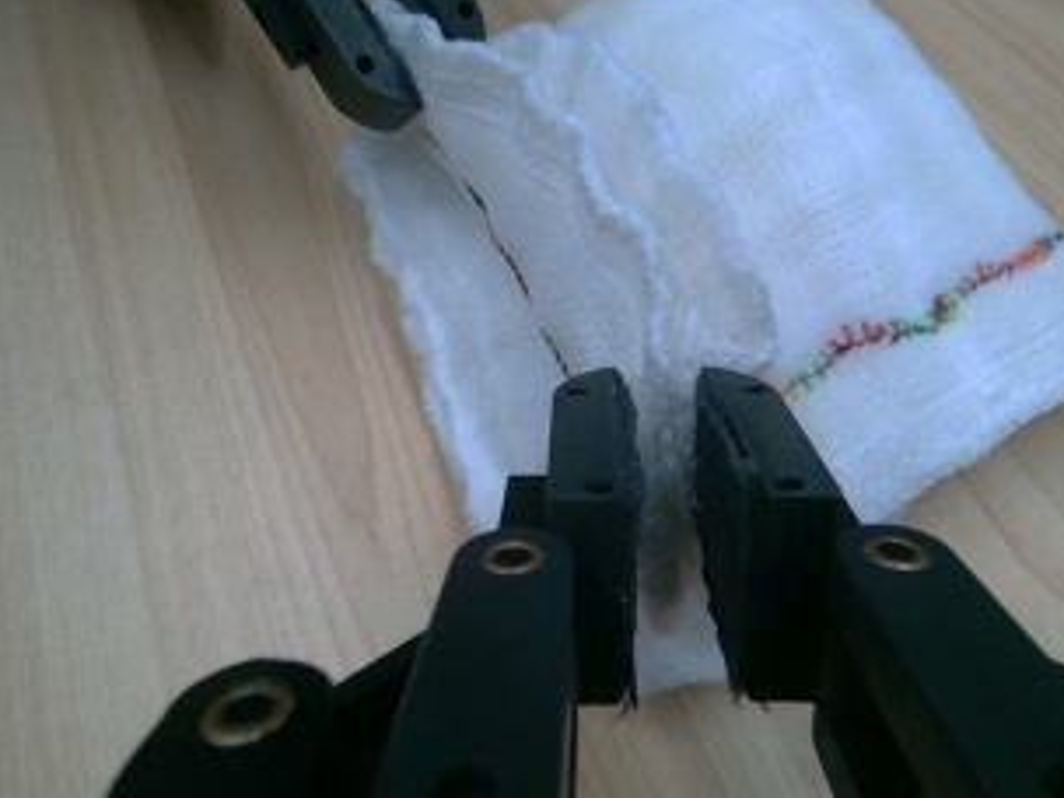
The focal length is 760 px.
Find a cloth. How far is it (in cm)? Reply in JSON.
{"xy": [694, 187], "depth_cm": 10.9}
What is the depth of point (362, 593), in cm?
13.4
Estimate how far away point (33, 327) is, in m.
0.159
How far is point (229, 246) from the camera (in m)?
0.172
